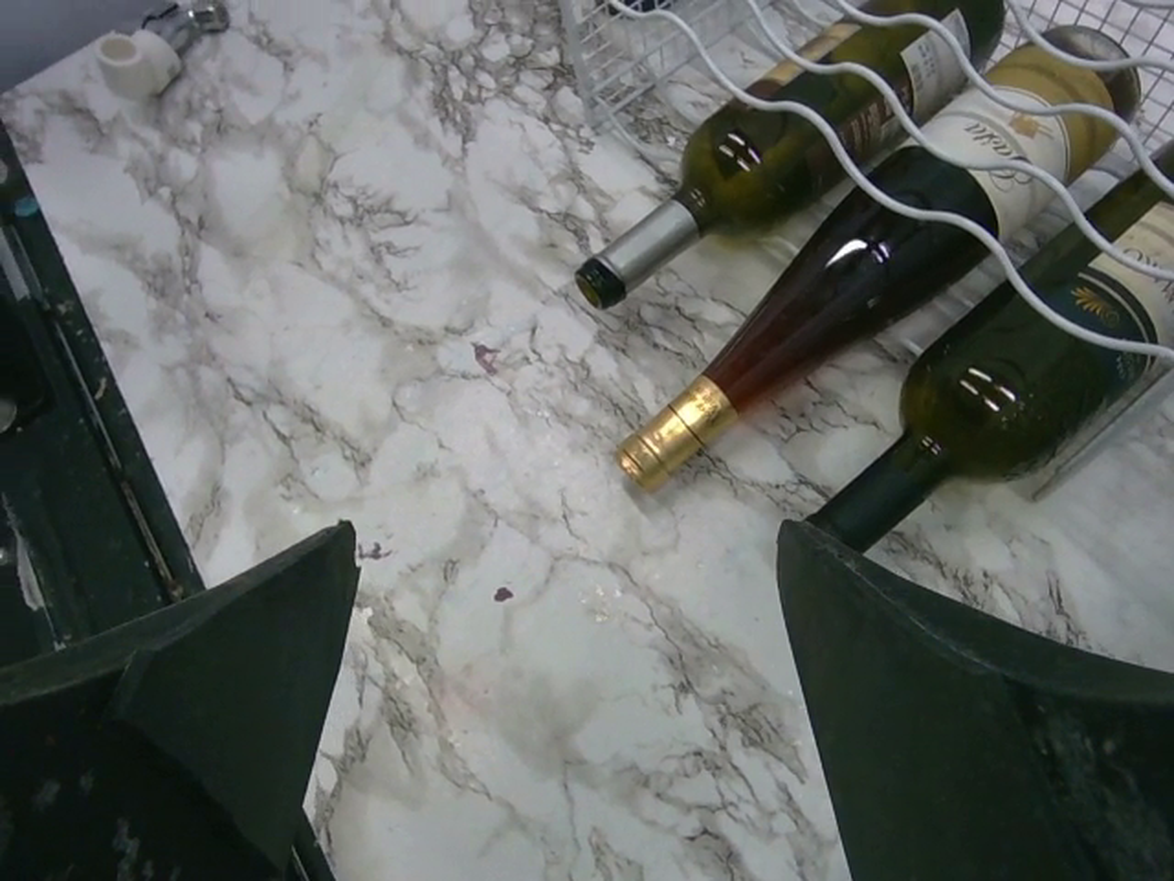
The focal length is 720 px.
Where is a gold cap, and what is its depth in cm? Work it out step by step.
Pixel: (703, 412)
Endpoints: (628, 476), (721, 393)
Size in the image = √((721 - 628)² + (476 - 393)²) = 125 px
Real size ≈ 6.3 cm
Depth = focal length · real size / size in the image = 720 · 6.3 / 125 = 36.3 cm
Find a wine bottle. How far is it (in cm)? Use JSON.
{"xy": [996, 395], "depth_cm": 31.0}
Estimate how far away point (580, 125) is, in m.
0.505
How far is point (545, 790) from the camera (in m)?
0.341
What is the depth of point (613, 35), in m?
0.537
